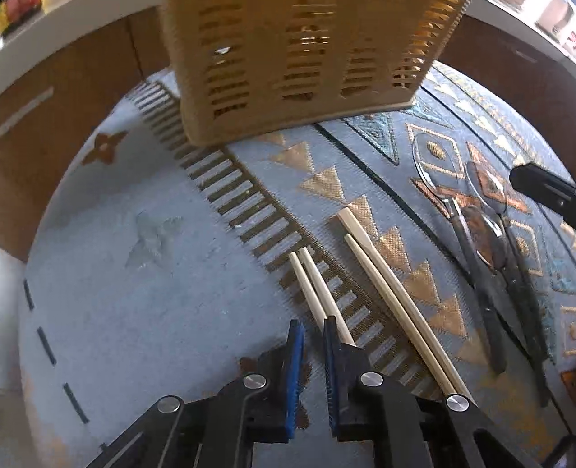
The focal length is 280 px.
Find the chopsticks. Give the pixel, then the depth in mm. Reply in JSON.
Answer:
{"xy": [314, 284], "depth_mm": 138}

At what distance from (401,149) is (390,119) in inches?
1.25

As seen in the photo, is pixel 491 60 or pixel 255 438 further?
pixel 491 60

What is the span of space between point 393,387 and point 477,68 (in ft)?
2.189

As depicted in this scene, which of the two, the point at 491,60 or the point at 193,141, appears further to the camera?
the point at 491,60

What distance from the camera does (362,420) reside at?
0.202ft

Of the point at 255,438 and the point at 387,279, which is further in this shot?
the point at 387,279

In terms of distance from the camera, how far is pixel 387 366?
0.403ft

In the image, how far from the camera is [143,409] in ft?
0.350

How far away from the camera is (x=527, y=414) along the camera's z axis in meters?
0.105

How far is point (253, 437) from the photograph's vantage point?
0.061 metres

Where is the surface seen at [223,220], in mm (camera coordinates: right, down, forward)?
(-35, -8, 151)

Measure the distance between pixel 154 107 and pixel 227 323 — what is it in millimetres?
175

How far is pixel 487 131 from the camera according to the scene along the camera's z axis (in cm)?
20.8

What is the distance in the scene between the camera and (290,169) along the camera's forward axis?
16.7 cm

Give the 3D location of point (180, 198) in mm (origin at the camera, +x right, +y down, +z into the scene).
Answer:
(-64, -22, 155)

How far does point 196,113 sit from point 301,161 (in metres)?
0.072

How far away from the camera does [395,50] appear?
0.142m
